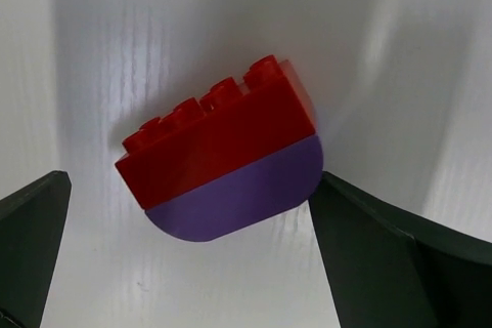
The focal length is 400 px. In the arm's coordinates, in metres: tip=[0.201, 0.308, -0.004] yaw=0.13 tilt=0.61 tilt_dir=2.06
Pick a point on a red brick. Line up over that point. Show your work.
Red brick: pixel (213, 135)
Where the gripper would land: (187, 183)
Offset right in the image ≈ 0.013 m
Offset up in the image ≈ 0.025 m
Image right, in the arm's axes = (cos(yaw), sin(yaw)) = (cos(0.13), sin(0.13)) = (0.992, 0.130)
Image up, in the arm's axes = (-sin(yaw), cos(yaw)) = (-0.130, 0.992)
Move = offset right × image right + offset up × image up = 0.013 × (0.992, 0.130) + 0.025 × (-0.130, 0.992) = (0.010, 0.026) m
New position = tip + move = (0.201, 0.308) + (0.010, 0.026) = (0.211, 0.334) m
Length of the move = √(0.010² + 0.026²) = 0.028 m
Lined up to begin with (within 0.02 m)? 0.028 ≥ 0.02, so no
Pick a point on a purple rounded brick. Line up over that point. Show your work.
Purple rounded brick: pixel (238, 193)
Where the gripper would land: (187, 183)
Offset right in the image ≈ 0.022 m
Offset up in the image ≈ 0.007 m, ignoring height (the point only appears below the landing spot because of the viewpoint)
Image right, in the arm's axes = (cos(yaw), sin(yaw)) = (cos(0.13), sin(0.13)) = (0.992, 0.130)
Image up, in the arm's axes = (-sin(yaw), cos(yaw)) = (-0.130, 0.992)
Move = offset right × image right + offset up × image up = 0.022 × (0.992, 0.130) + 0.007 × (-0.130, 0.992) = (0.021, 0.010) m
New position = tip + move = (0.201, 0.308) + (0.021, 0.010) = (0.222, 0.318) m
Length of the move = √(0.021² + 0.010²) = 0.023 m
Lined up to begin with (within 0.02 m)? 0.023 ≥ 0.02, so no
